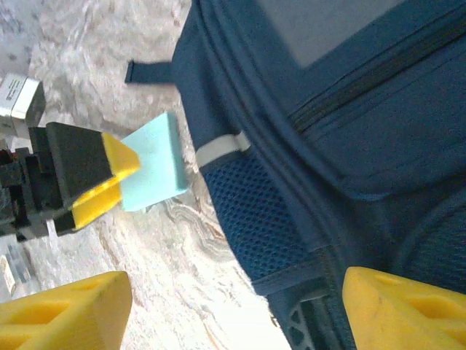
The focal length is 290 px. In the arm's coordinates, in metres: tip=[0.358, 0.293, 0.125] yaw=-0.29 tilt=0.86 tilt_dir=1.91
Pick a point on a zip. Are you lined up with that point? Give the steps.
Zip: at (364, 81)
Going straight down, the gripper lands at: (294, 269)
Gap right in the picture ≈ 0.041 m
Gap up in the picture ≈ 0.076 m
Picture right, in the arm's axes = (cos(yaw), sin(yaw)) = (cos(-0.29), sin(-0.29)) = (0.958, -0.286)
Picture up, in the arm's axes = (-sin(yaw), cos(yaw)) = (0.286, 0.958)
Move = gap right · picture right + gap up · picture up = 0.041 · (0.958, -0.286) + 0.076 · (0.286, 0.958) = (0.061, 0.061) m
New position = tip + move = (0.358, 0.293) + (0.061, 0.061) = (0.419, 0.354) m
Distance to move = √(0.061² + 0.061²) = 0.086 m
Lined up (within 0.02 m)? 0.086 ≥ 0.02, so no
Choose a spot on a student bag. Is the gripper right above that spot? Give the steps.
Student bag: at (378, 139)
Going straight down, the gripper lands at: (294, 269)
Gap right in the picture ≈ 0.042 m
Gap up in the picture ≈ 0.050 m
Picture right, in the arm's axes = (cos(yaw), sin(yaw)) = (cos(-0.29), sin(-0.29)) = (0.958, -0.286)
Picture up, in the arm's axes = (-sin(yaw), cos(yaw)) = (0.286, 0.958)
Move = gap right · picture right + gap up · picture up = 0.042 · (0.958, -0.286) + 0.050 · (0.286, 0.958) = (0.055, 0.036) m
New position = tip + move = (0.358, 0.293) + (0.055, 0.036) = (0.413, 0.329) m
Distance to move = √(0.055² + 0.036²) = 0.066 m
Lined up (within 0.02 m)? 0.066 ≥ 0.02, so no
